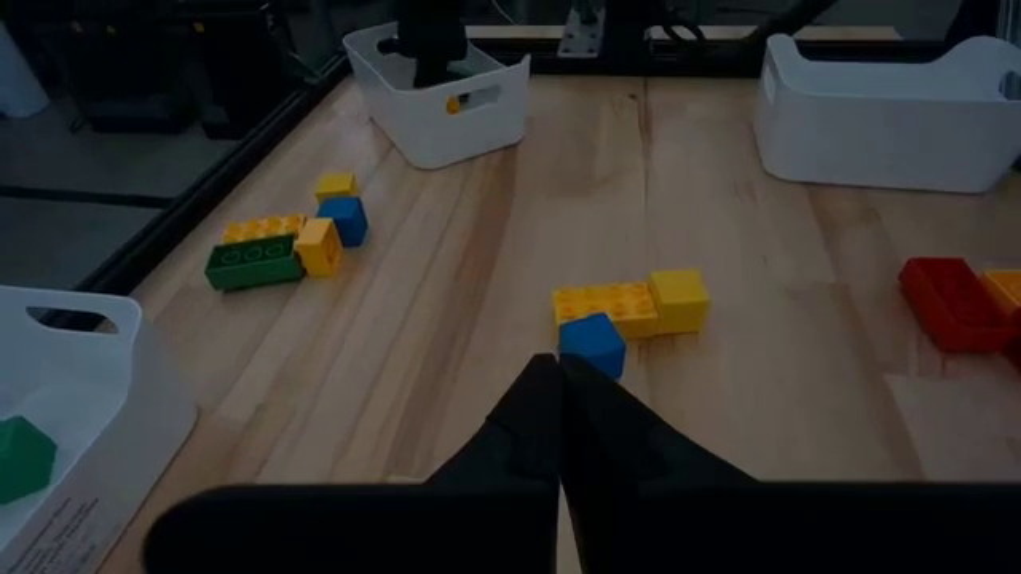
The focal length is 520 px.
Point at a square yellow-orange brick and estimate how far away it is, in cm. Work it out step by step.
Location: (678, 289)
Edge pixels: (678, 270), (682, 332)
Span in pixels = √((682 − 678)² + (332 − 270)²) = 62 px
Real span ≈ 4.0 cm
Distance from the camera = focal length × real span ÷ span in pixels = 520 × 4.0 ÷ 62 = 33.5 cm
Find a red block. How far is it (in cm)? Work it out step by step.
Location: (962, 319)
Edge pixels: (916, 258), (986, 351)
Span in pixels = √((986 − 916)² + (351 − 258)²) = 116 px
Real span ≈ 6.8 cm
Distance from the camera = focal length × real span ÷ span in pixels = 520 × 6.8 ÷ 116 = 30.5 cm
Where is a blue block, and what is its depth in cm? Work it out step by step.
Location: (591, 337)
Edge pixels: (563, 324), (625, 354)
Span in pixels = √((625 − 563)² + (354 − 324)²) = 69 px
Real span ≈ 3.9 cm
Distance from the camera = focal length × real span ÷ span in pixels = 520 × 3.9 ÷ 69 = 29.4 cm
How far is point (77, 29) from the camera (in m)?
2.240
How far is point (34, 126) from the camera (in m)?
2.638
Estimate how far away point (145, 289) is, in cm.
39.5
